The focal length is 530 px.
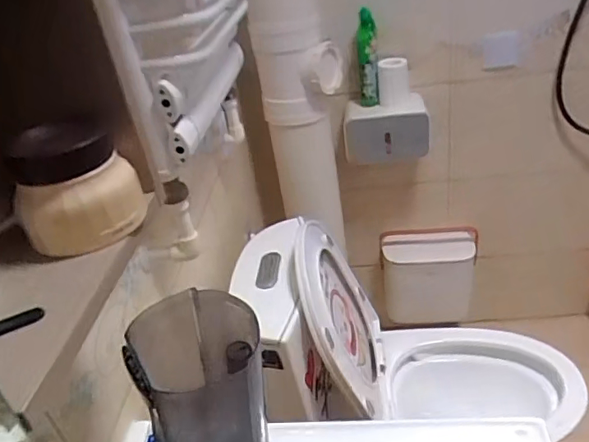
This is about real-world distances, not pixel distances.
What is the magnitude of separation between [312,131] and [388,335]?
0.55 meters

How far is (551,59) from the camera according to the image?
134.8 cm

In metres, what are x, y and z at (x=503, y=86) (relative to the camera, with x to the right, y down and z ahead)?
(0.557, -0.357, 1.405)

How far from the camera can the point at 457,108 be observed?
142.9 cm

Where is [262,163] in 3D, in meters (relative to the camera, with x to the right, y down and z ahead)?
(-0.079, -0.142, 1.335)

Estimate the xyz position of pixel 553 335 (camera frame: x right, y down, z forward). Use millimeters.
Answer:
(864, 383, 1760)

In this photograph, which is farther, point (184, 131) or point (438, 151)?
point (438, 151)

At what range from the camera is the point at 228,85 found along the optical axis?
1042 millimetres

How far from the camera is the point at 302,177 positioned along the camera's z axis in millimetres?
1450

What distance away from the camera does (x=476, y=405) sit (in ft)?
4.25

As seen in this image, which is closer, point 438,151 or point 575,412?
point 575,412

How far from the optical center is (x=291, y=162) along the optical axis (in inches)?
55.14

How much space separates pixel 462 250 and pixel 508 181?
24.3cm

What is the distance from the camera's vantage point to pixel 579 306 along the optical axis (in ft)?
5.68

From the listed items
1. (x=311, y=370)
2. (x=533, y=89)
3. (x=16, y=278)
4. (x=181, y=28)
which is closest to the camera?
(x=16, y=278)

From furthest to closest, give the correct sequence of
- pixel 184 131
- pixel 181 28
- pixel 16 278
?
pixel 184 131 > pixel 181 28 > pixel 16 278

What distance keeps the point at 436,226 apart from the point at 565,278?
1.589 feet

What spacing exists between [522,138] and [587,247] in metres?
0.46

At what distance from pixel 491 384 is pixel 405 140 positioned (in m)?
0.66

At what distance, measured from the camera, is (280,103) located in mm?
1287

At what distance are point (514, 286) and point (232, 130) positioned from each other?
44.11 inches

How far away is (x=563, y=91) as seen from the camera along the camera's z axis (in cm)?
135.1
